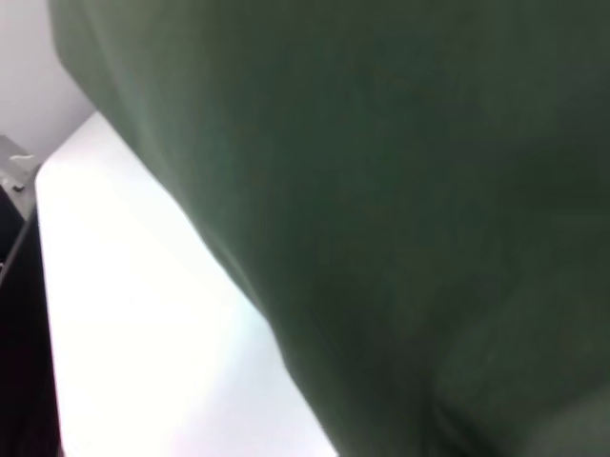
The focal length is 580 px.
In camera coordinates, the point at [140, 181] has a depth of 0.463 m.
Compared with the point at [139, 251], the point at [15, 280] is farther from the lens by 0.182 m.
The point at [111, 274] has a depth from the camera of 0.401 m.
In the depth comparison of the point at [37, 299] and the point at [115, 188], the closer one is the point at [115, 188].
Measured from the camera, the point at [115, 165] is 0.508 m away.
